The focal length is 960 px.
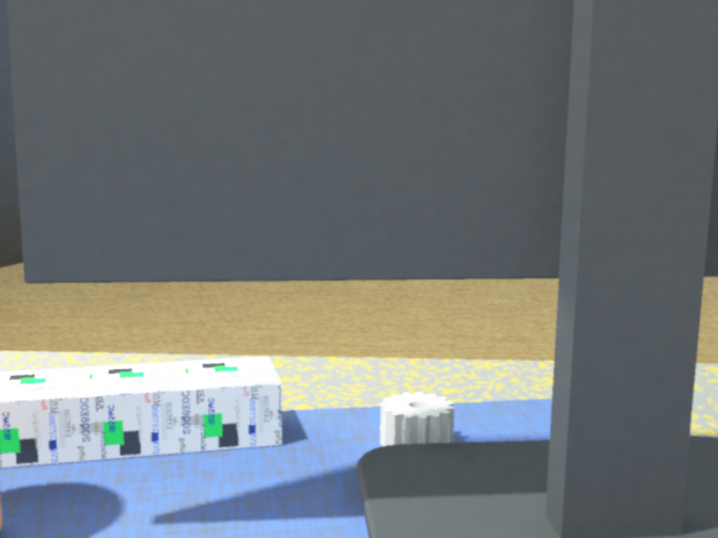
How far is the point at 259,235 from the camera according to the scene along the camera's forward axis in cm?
40.6

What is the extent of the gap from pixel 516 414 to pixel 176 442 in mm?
210

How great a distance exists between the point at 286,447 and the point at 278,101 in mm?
226

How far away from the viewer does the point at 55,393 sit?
0.518 metres

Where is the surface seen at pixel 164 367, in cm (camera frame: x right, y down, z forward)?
(-11.4, 5.8, 56.3)

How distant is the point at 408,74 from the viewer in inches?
15.65

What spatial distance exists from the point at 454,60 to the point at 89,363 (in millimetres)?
409

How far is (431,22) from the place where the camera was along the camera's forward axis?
0.394 meters

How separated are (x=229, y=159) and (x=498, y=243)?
0.396ft

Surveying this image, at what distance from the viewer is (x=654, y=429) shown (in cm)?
41.2

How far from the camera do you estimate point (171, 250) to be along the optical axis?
404mm

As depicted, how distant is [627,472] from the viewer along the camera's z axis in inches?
16.36

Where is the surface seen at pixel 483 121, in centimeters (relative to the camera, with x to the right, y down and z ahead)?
(5.3, -6.3, 40.4)

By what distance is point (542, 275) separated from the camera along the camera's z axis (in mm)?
421

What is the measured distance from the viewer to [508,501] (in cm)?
45.7

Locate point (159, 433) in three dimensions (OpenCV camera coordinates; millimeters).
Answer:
(-109, 91, 530)

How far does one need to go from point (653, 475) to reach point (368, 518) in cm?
13.0
